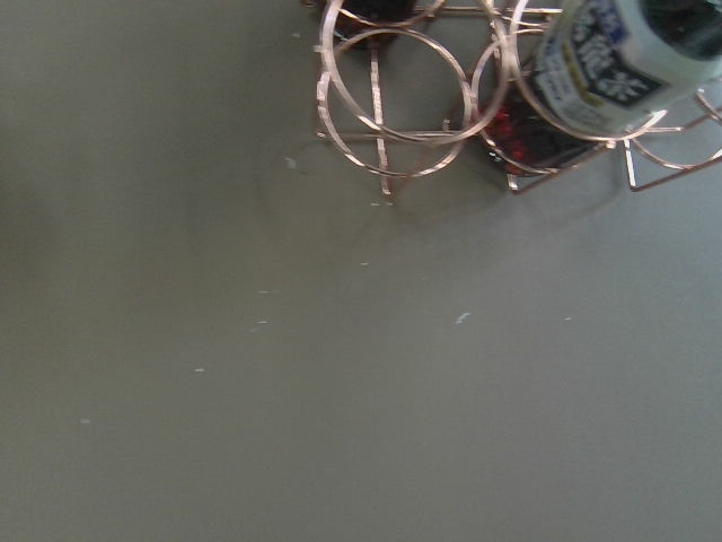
Query: So how far away from us is pixel (667, 250) in this picture in millimetres? Roughly is fine.
Result: 383
Query: What distance is pixel (394, 258) from the camera at in millimetres? Roughly is fine.
Result: 355
Query: What's the z-distance of pixel (510, 414) from the camera in millimetres? Roughly is fine.
Result: 357
